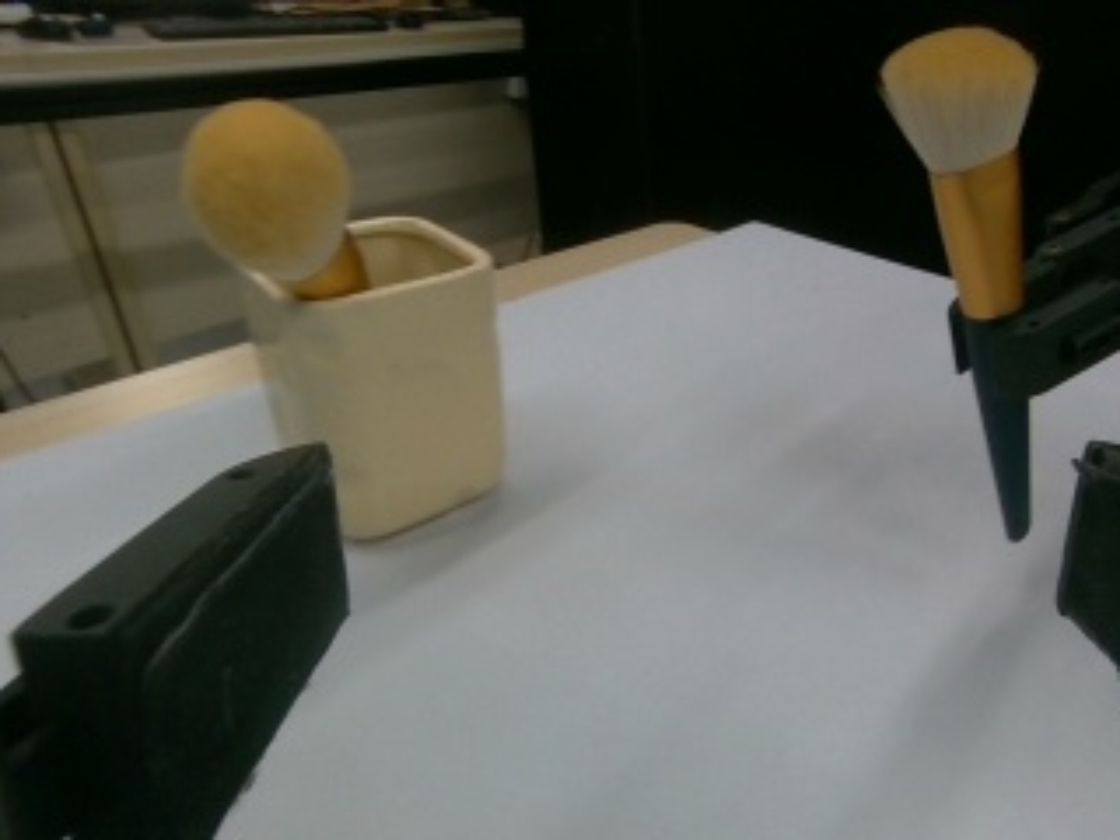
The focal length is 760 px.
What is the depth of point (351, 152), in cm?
154.1
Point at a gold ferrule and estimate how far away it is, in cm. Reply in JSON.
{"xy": [974, 197], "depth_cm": 19.9}
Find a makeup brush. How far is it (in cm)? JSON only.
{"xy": [264, 173], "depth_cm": 20.8}
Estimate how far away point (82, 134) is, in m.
1.197
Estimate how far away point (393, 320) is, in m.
0.267
